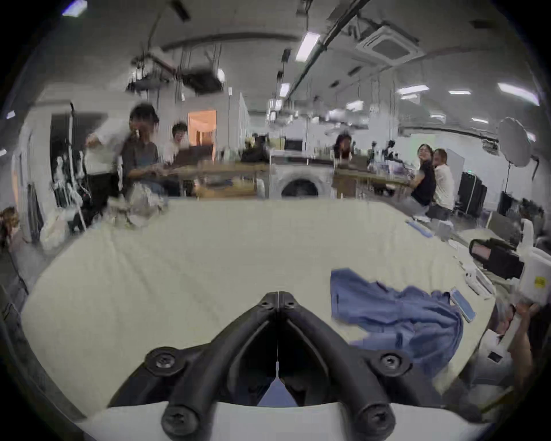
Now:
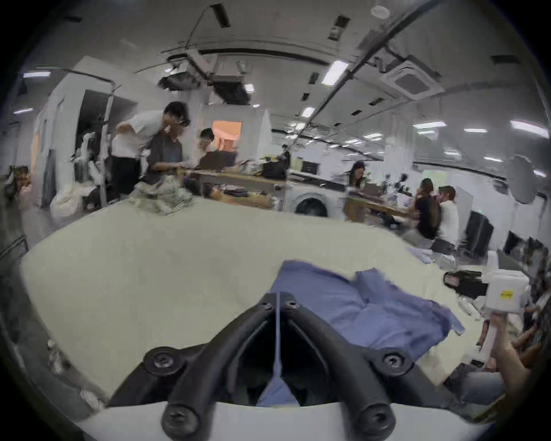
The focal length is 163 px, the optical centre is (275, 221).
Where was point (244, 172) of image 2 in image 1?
[223, 161]
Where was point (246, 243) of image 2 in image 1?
[229, 249]
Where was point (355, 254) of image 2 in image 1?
[355, 239]
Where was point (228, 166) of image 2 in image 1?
[206, 158]
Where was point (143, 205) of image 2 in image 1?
[118, 221]
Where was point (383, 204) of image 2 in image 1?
[374, 175]
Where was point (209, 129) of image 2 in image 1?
[182, 124]
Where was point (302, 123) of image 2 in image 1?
[279, 101]
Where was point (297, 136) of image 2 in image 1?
[276, 115]
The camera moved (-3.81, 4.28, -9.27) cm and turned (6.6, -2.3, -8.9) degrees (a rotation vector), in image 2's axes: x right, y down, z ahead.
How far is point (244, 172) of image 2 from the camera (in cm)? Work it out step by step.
In image 1: (223, 161)
Lens distortion: small
Corrected for the turn = (223, 161) rotated by (-6.6, 2.3, 8.9) degrees = (240, 176)
Parallax in x = 240 - 244 = -4 px, too small to triangulate
Depth by eye ≈ 150.5 cm
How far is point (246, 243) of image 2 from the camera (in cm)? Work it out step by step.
In image 1: (229, 249)
Lens distortion: small
Corrected for the turn = (229, 249) rotated by (-6.6, 2.3, 8.9) degrees = (230, 261)
Parallax in y = 261 - 243 = 18 px
Pixels from centre = 261 - 221 = 40 px
Depth = (focal length × move down - pixels from centre × move ahead) / parallax = (163 × 4.28 - 40 × (-9.27)) / 18 = (697.64 - (-370.8)) / 18 = 1068.44 / 18 = 59.4 cm
